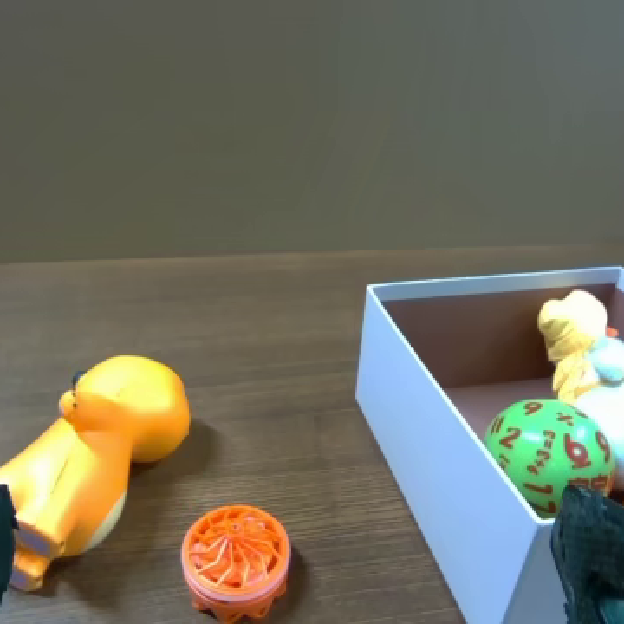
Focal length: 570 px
<question>Moving forward 40 cm along where it's aimed, does the hand stay short of the green ball? True or false?</question>
<answer>False</answer>
<question>Measured only along the gripper's pointing direction, how far away from the fingertips is the box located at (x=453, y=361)? Answer in centimetres. Tell me briefly.</question>
<answer>It's 27.8 cm.</answer>
<question>With respect to the gripper, is the green ball located on the left or on the right? Tell me briefly.</question>
<answer>Pretty sure it's right.</answer>
